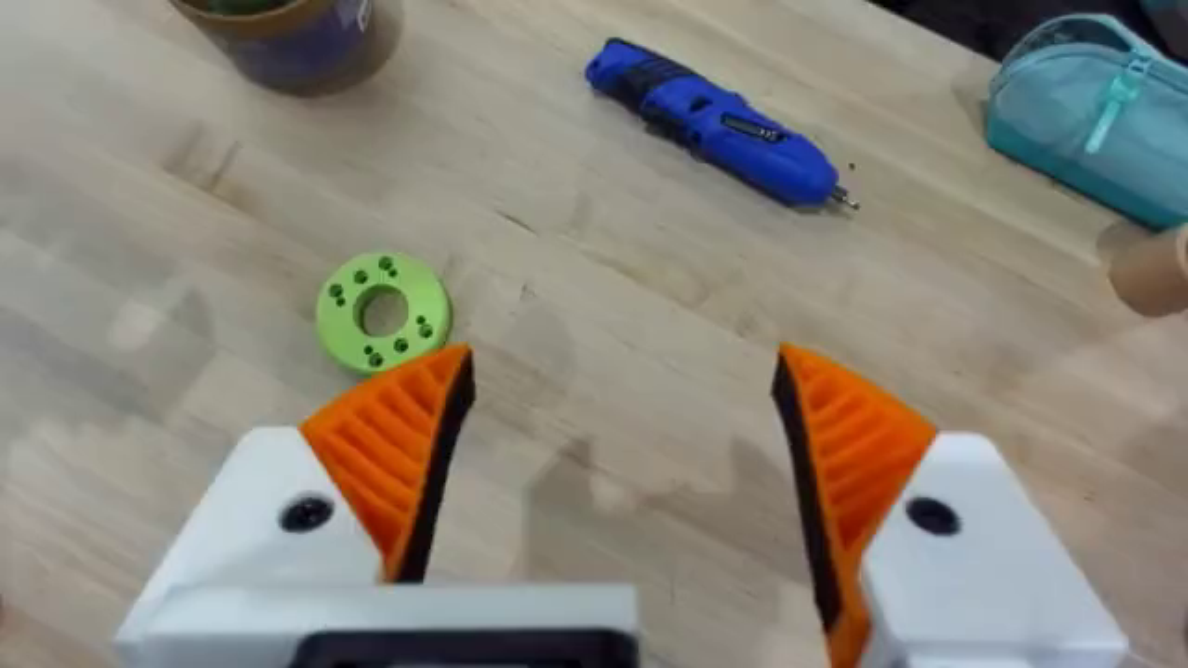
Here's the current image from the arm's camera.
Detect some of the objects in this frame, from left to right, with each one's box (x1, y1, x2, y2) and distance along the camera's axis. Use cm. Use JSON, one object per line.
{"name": "brown pot", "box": [171, 0, 377, 91], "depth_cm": 48.0}
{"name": "green ring", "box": [316, 252, 451, 375], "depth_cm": 48.2}
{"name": "blue electric screwdriver", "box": [585, 39, 859, 210], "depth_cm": 50.3}
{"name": "teal zipper pouch", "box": [986, 15, 1188, 230], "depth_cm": 48.0}

